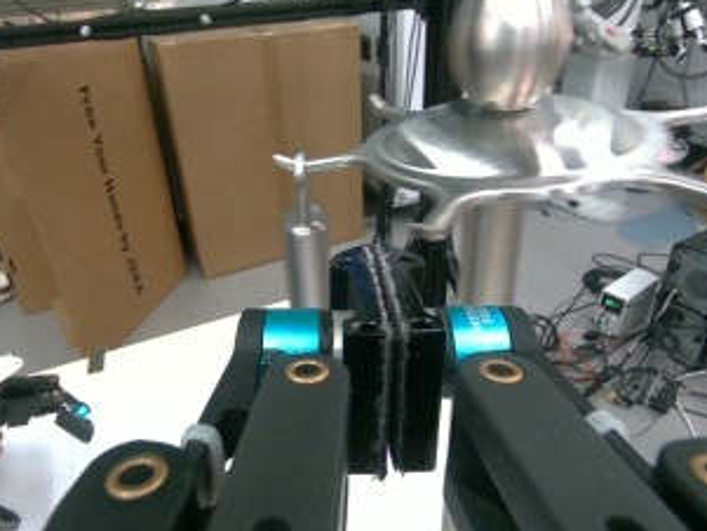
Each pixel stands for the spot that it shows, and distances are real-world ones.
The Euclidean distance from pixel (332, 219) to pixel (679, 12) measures one hundred eighty-four centimetres.
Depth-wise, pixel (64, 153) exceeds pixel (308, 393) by one hundred twenty-eight centimetres.
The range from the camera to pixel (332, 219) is two hundred twenty centimetres.
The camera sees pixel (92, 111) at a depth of one hundred forty-four centimetres.
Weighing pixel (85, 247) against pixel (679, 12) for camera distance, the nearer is pixel (85, 247).
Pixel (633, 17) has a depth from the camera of two hundred forty-four centimetres.
